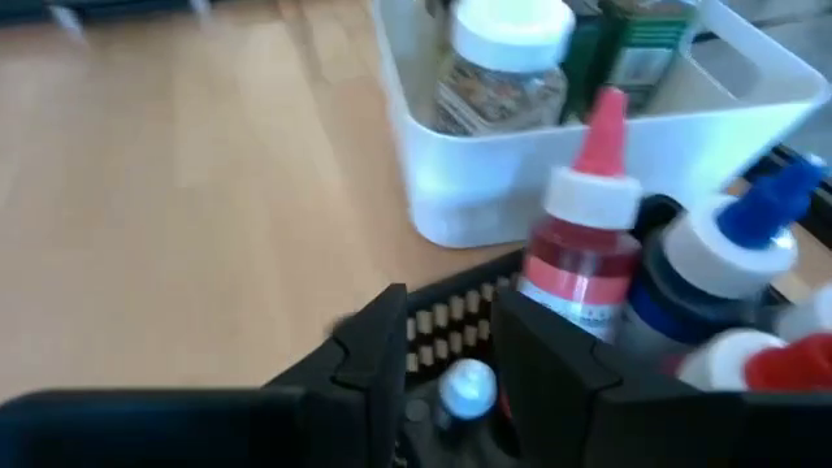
With depth held fixed, what translation aligns the gripper with the small bottle at (464,388)?
Answer: For the TCP to aim directly at the small bottle at (464,388), the required in-plane correction is 0.7 cm right and 4.4 cm down.
What's the forward offset of the small bottle at (464,388) from the fingertips along the tool axis?
Answer: Along the tool axis, the small bottle at (464,388) sits beyond the tool tip by 2.0 cm.
